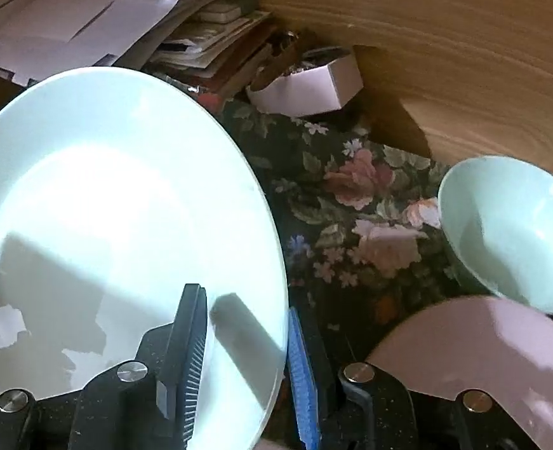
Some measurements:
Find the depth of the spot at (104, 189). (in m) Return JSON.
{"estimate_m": 0.144}
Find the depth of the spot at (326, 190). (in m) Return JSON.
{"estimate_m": 0.306}
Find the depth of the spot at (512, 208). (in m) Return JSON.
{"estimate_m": 0.282}
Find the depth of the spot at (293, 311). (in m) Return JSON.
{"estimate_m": 0.107}
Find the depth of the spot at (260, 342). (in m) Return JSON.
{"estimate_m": 0.111}
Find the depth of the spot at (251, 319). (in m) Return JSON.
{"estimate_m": 0.114}
